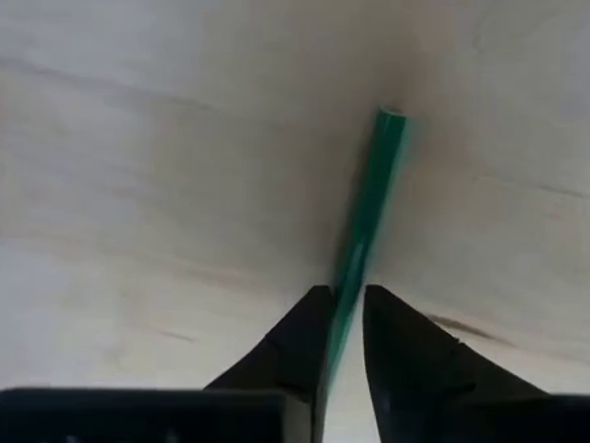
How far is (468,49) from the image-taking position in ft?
0.302

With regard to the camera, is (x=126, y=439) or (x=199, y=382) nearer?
(x=126, y=439)

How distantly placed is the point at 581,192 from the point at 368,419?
95 mm

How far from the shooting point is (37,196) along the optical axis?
11.6 cm

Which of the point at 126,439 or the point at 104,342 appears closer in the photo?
the point at 126,439

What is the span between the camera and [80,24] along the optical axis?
9.7cm

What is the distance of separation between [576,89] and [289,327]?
3.20 inches

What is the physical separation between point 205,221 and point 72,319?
0.057m

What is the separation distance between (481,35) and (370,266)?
0.061 meters

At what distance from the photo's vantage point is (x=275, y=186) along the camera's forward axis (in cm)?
11.0

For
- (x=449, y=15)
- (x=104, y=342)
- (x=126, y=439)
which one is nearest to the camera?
(x=126, y=439)

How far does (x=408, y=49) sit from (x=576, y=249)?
0.223ft

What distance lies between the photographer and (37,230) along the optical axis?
121mm

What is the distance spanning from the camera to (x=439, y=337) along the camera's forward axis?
7.5 centimetres

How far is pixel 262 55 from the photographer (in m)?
0.096

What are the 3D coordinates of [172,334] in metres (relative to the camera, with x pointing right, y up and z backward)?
(-0.038, -0.035, -0.133)

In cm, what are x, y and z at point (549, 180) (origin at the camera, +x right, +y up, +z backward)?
(6.2, 1.0, -10.2)

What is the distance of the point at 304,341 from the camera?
0.073 meters

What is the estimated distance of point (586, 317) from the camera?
11.8 cm

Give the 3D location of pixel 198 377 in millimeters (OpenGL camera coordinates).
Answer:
(-31, -51, -140)

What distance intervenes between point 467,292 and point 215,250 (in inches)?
2.78

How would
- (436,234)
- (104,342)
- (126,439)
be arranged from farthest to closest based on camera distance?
(104,342) > (436,234) > (126,439)

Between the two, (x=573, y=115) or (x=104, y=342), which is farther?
(x=104, y=342)
